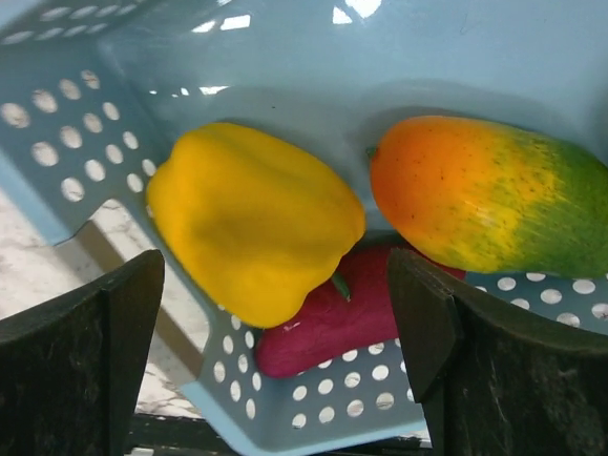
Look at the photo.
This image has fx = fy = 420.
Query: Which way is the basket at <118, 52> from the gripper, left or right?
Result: left
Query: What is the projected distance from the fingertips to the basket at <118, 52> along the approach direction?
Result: approximately 9.5 cm
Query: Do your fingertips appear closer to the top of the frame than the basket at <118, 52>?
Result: no
